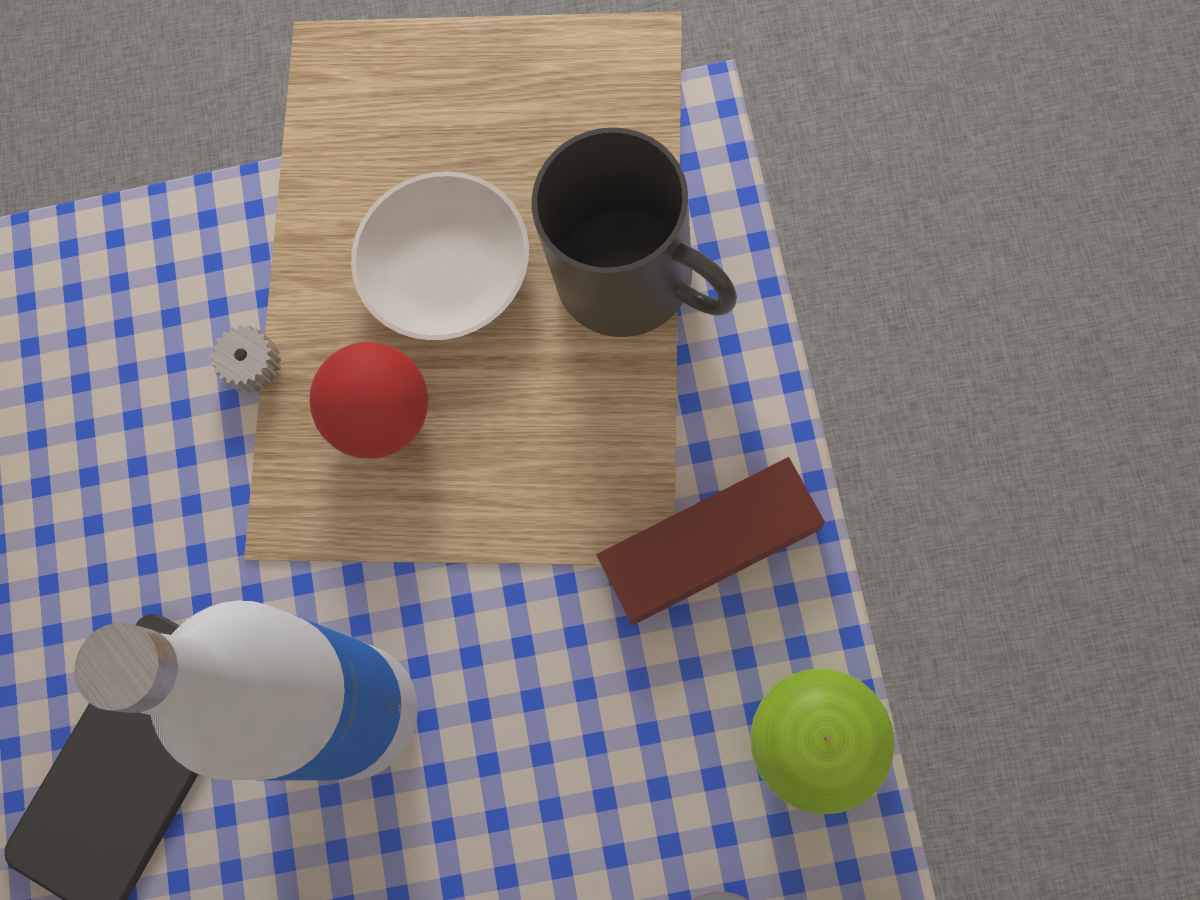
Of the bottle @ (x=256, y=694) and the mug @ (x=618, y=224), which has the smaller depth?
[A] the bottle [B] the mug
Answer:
[A]
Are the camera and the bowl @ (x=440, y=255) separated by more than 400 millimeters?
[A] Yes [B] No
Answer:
[A]
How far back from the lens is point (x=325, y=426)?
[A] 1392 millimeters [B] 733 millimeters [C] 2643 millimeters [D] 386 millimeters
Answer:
[B]
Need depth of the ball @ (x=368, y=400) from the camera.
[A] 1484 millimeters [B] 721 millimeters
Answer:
[B]
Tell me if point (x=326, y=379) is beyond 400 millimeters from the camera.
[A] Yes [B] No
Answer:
[A]
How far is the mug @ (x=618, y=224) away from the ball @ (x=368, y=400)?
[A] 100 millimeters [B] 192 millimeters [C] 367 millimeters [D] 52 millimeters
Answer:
[B]
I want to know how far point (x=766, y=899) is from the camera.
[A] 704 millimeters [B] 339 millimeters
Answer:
[A]
